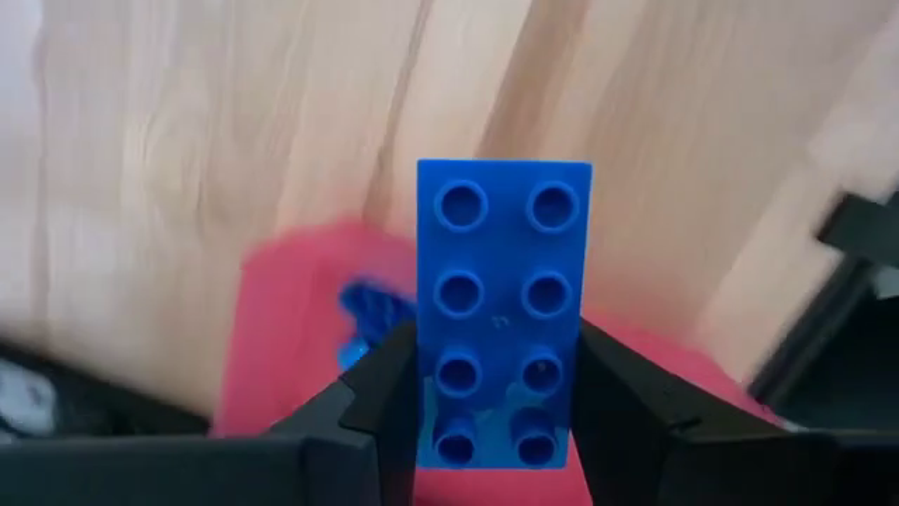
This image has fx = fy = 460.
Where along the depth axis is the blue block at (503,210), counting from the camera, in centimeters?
8.3 cm.
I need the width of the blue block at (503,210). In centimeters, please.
3.1 cm.
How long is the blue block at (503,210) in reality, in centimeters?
6.1 cm.
